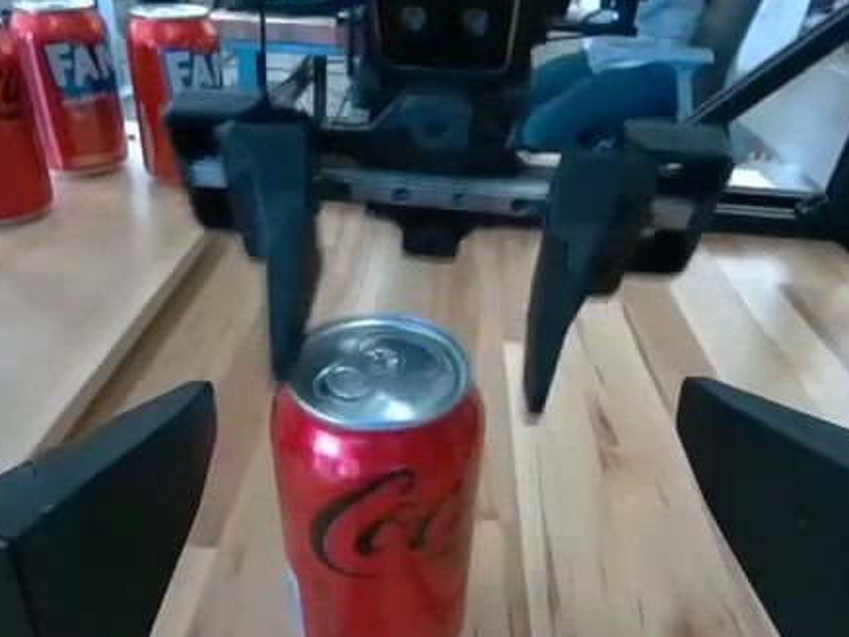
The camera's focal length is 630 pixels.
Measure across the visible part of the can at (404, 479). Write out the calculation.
Physical span ~ 5.5 cm
Opposite edges: (276, 479), (476, 479)
Span in pixels = 476 - 276 = 200 px
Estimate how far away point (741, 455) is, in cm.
9.0
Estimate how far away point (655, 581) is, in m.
0.26
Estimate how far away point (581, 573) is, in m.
0.27
